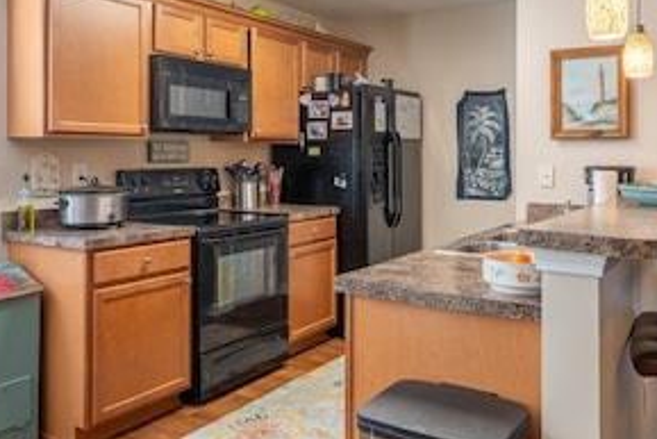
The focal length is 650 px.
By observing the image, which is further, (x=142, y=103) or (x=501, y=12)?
(x=501, y=12)

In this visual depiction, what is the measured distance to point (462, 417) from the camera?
1.45 metres

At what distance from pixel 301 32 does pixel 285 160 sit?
90 centimetres

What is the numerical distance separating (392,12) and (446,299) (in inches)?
158

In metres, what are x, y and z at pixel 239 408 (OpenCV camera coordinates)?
(-0.45, 0.97, 3.30)

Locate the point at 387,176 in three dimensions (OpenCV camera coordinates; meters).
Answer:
(0.43, -0.31, 4.72)

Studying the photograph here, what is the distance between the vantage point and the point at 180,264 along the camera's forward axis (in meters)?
3.25

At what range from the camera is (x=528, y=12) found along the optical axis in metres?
3.88

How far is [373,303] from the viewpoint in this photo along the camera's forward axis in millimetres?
1892

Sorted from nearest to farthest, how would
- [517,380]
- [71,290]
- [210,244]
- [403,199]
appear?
[517,380] < [71,290] < [210,244] < [403,199]

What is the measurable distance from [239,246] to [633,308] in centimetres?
216

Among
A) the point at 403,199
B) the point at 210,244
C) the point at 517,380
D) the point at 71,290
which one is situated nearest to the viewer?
the point at 517,380

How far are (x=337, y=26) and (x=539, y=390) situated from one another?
452cm

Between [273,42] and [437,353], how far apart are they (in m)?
3.07

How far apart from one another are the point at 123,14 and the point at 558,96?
242 cm

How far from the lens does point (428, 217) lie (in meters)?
5.25

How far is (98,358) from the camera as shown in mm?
2837

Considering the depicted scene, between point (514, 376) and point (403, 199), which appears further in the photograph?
point (403, 199)

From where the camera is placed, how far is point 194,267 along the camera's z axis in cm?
332

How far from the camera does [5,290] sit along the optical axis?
278 cm

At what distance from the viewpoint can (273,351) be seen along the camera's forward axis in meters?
3.84

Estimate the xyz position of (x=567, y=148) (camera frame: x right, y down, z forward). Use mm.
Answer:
(1405, -410, 3834)

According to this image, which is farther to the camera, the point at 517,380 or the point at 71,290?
the point at 71,290
